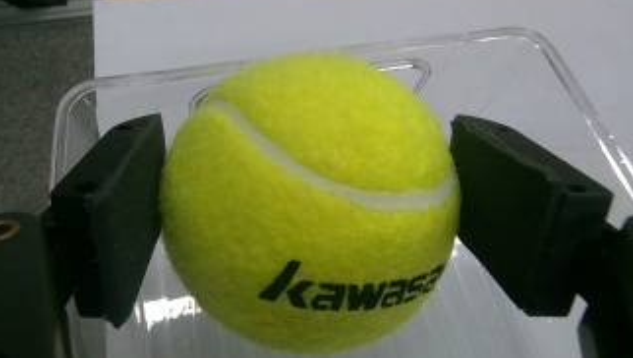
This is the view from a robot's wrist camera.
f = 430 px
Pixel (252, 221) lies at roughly 6.6 cm from the camera.
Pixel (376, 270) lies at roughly 6.8 cm from the camera.
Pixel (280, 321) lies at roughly 7.1 cm from the camera.
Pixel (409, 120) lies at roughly 7.6 cm from the camera.
